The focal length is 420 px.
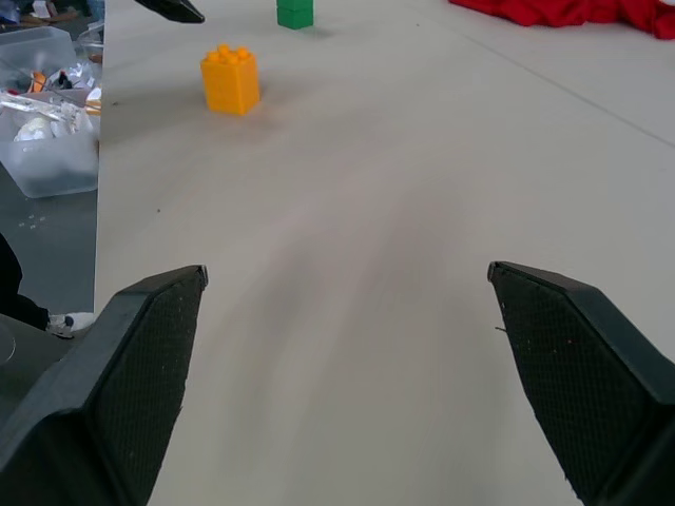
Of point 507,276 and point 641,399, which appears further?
point 507,276

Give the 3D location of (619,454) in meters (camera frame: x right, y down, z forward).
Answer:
(0.043, 0.030, 0.061)

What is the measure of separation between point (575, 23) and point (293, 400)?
2.037 feet

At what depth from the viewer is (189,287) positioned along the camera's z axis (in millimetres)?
93

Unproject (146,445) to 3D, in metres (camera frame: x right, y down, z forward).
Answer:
(-0.031, 0.032, 0.067)

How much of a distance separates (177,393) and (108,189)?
244 millimetres

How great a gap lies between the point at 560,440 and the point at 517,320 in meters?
0.026

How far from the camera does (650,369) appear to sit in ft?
0.195

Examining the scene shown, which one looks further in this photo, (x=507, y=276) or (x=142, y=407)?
(x=507, y=276)

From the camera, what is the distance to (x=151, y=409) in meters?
0.069

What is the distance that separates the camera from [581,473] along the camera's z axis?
6.8 centimetres

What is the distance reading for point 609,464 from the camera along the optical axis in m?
0.063

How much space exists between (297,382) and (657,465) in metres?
0.133

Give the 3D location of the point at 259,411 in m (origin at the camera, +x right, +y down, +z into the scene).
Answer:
(-0.029, 0.063, 0.162)

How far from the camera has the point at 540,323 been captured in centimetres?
8.1

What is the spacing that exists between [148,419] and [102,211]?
0.234 m

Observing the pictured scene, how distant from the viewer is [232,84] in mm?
316

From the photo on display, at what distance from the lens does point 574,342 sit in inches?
2.75

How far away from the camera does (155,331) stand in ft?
0.236

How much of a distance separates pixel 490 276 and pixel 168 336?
0.262 ft
